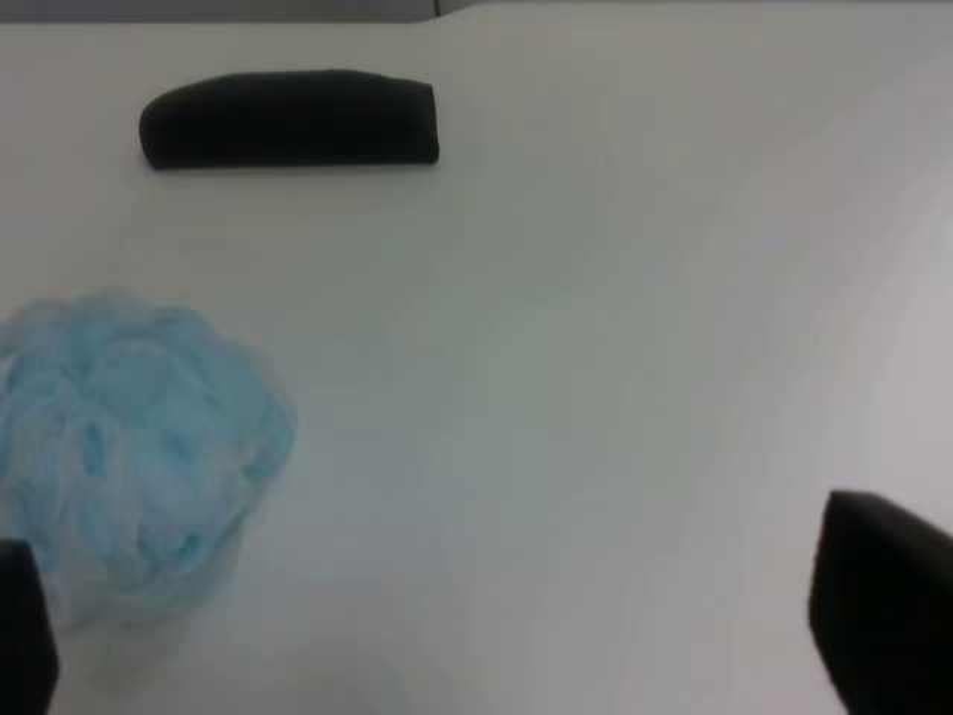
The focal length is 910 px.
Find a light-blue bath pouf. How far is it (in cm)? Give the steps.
Location: (146, 431)
Edges: (147, 306), (147, 623)
Apparent size = 623 - 306 = 317 px
True size ≈ 12.2 cm
Depth = focal length * true size / apparent size = 910 * 12.2 / 317 = 35.0 cm
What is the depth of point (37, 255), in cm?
51.2
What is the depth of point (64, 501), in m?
0.311
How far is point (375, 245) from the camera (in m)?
0.502
